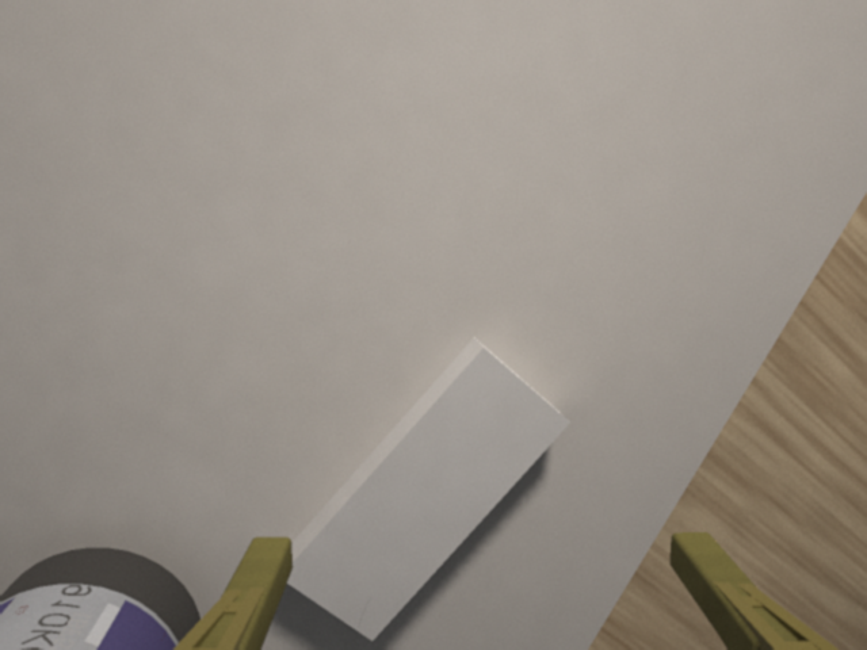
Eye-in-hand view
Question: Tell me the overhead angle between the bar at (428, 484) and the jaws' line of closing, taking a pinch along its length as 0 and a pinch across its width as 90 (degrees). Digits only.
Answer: 48

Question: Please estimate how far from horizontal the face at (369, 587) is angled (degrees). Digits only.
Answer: 0

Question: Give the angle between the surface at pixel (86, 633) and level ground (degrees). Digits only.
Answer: 90

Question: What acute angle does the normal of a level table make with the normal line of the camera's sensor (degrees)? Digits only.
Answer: 13

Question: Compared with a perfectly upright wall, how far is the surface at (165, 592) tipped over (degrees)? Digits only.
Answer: 0

